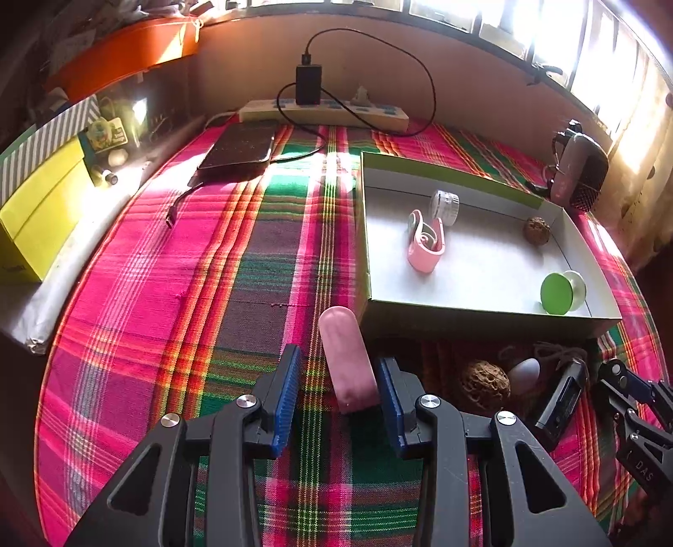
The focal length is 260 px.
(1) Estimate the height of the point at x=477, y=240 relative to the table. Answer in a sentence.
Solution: Measured up from the table, the point at x=477, y=240 is at 0.0 cm.
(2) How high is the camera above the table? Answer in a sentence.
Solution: The lens's height over the table is 12.5 cm.
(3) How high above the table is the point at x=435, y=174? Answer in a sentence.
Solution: Measured up from the table, the point at x=435, y=174 is at 2.8 cm.
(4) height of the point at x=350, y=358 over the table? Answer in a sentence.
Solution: The point at x=350, y=358 is 1.9 cm above the table.
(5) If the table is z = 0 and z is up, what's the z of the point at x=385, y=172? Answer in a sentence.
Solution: Measured up from the table, the point at x=385, y=172 is at 2.2 cm.
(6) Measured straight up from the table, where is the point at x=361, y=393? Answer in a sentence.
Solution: The point at x=361, y=393 is 1.7 cm above the table.
